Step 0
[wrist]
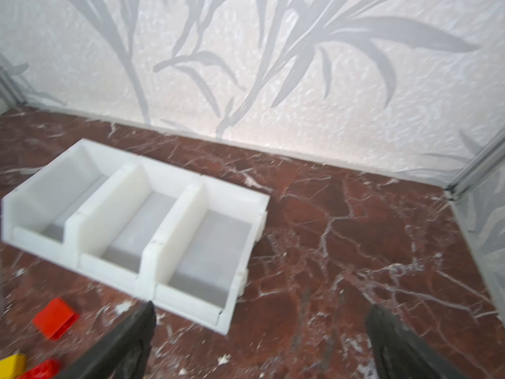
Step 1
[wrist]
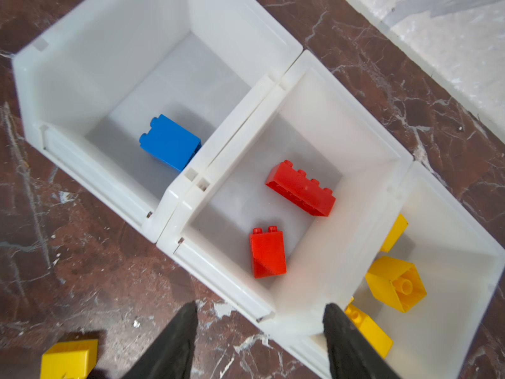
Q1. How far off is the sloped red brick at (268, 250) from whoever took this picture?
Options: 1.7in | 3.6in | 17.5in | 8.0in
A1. 8.0in

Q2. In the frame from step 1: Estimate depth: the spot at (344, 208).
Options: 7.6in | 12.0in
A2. 7.6in

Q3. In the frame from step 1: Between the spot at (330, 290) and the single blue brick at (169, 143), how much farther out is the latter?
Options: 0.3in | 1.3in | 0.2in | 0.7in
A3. 1.3in

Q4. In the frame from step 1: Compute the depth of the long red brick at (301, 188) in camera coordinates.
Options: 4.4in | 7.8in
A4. 7.8in

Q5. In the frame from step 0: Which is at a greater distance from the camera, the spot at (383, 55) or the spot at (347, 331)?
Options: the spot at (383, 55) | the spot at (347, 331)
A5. the spot at (383, 55)

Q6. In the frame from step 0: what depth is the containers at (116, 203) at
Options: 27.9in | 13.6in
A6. 13.6in

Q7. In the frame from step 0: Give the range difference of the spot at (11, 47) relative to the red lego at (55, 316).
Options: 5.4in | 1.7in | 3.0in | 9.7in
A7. 9.7in

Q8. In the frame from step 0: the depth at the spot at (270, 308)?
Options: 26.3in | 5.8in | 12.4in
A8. 12.4in

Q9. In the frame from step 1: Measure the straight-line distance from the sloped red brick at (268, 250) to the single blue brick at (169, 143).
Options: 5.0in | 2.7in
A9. 5.0in

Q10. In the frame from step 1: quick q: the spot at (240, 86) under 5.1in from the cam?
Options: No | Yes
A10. No

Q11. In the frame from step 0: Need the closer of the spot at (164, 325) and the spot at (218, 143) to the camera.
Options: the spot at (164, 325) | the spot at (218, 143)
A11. the spot at (164, 325)

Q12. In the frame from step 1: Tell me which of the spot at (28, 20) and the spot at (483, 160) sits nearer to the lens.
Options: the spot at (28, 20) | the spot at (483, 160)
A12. the spot at (28, 20)

